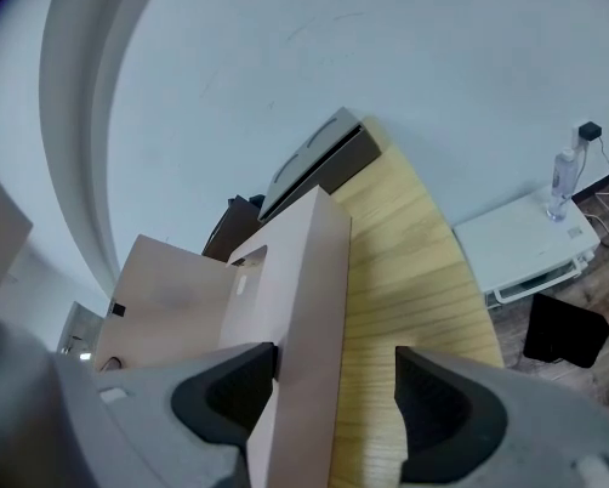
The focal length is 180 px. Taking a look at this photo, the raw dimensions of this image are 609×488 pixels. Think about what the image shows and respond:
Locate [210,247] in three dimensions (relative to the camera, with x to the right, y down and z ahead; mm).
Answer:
(-232, 5, 440)

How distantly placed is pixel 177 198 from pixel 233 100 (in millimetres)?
407

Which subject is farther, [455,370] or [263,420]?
[263,420]

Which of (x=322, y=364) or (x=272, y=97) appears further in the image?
(x=272, y=97)

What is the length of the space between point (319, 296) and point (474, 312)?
9.6cm

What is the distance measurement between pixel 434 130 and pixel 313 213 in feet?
1.376

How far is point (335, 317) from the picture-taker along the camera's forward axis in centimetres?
12.5

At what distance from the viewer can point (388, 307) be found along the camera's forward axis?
11.8 centimetres

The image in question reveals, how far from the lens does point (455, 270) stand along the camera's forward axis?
9.2 centimetres

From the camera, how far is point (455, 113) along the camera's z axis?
0.281m

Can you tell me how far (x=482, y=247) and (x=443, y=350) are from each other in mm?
578

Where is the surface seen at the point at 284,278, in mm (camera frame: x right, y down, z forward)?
(-13, 23, 120)

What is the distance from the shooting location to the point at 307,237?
0.416ft

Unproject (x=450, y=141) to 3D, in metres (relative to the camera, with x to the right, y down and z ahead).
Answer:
(0.338, -0.258, 0.328)

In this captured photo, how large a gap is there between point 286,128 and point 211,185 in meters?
0.300

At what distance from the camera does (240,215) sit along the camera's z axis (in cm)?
45.1

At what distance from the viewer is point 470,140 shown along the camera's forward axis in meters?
0.308

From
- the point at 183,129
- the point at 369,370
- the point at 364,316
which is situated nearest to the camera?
the point at 369,370

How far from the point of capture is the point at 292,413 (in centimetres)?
8.2

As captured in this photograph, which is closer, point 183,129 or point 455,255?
point 455,255

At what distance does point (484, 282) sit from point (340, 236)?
0.523m

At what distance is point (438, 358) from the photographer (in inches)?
2.11

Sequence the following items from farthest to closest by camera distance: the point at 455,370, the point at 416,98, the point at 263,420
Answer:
the point at 416,98 → the point at 263,420 → the point at 455,370
